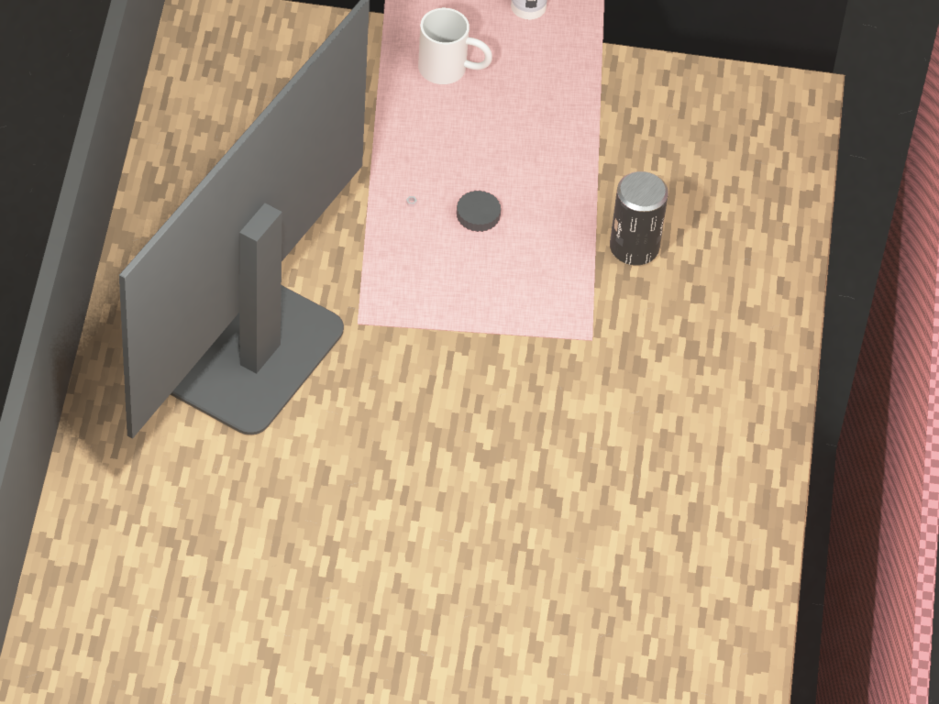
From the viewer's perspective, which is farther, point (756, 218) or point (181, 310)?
point (756, 218)

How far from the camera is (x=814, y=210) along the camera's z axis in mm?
4543

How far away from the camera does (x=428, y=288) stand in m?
4.430

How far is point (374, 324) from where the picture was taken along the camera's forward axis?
14.406 feet

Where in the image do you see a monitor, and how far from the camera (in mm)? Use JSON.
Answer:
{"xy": [232, 250], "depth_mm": 4125}

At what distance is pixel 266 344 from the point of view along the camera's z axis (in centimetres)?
430.4

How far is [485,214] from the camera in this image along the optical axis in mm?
4487

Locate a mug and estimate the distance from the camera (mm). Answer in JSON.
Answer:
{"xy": [447, 47], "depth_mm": 4578}

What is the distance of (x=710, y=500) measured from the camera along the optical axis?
13.961ft

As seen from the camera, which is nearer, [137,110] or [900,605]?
[900,605]

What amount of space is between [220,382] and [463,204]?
0.426 meters

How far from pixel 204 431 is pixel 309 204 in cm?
31.3

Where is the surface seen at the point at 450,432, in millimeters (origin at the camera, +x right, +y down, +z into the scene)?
(-24, 101, 4297)

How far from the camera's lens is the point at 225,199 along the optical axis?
4027 millimetres

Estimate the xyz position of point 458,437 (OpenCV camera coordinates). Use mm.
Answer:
(-14, 108, 4293)

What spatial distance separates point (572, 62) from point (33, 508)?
3.370 ft

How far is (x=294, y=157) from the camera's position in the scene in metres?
4.165

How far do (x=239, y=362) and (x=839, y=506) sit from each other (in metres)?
1.223
